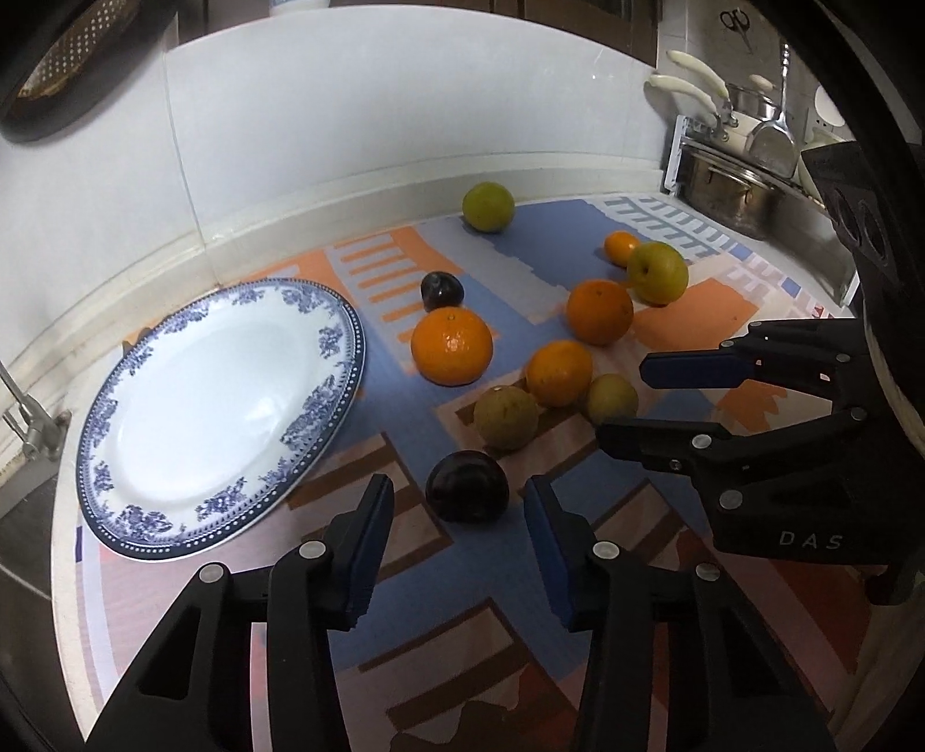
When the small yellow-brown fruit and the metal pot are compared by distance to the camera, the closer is the small yellow-brown fruit.
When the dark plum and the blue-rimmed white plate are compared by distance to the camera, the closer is the dark plum.
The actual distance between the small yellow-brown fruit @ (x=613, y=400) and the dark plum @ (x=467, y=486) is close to 7.7 cm.
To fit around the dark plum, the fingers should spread 3.0 cm.
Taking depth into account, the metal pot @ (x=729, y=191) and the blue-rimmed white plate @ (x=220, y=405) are 69.9 cm apart.
